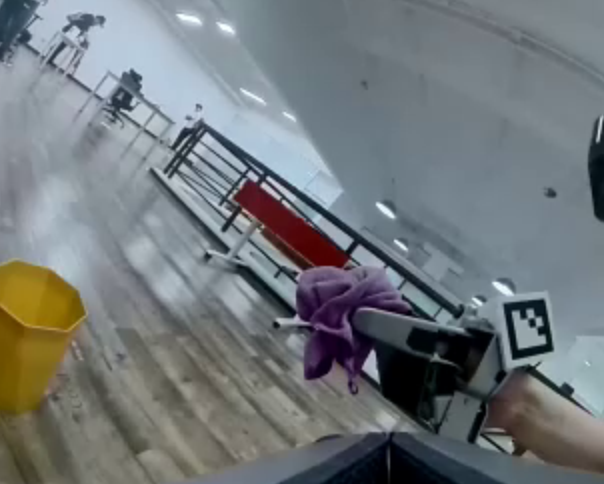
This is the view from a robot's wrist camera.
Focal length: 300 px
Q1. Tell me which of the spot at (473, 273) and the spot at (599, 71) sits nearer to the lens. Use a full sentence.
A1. Of the two, the spot at (473, 273) and the spot at (599, 71), the one nearest the camera is the spot at (599, 71).

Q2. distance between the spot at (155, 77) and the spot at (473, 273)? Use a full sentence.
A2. The spot at (473, 273) lies at a distance from the spot at (155, 77) of about 7.00 m.

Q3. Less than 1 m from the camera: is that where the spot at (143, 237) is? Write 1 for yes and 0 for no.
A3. 0

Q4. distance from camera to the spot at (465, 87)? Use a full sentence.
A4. Along the camera's viewing axis, the spot at (465, 87) is 3.11 m out.

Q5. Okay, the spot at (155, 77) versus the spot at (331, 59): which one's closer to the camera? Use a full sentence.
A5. Between the spot at (155, 77) and the spot at (331, 59), the one closer to the camera is the spot at (331, 59).

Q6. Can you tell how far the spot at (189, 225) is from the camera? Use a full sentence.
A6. The distance between the camera and the spot at (189, 225) comes out to 4.01 m.

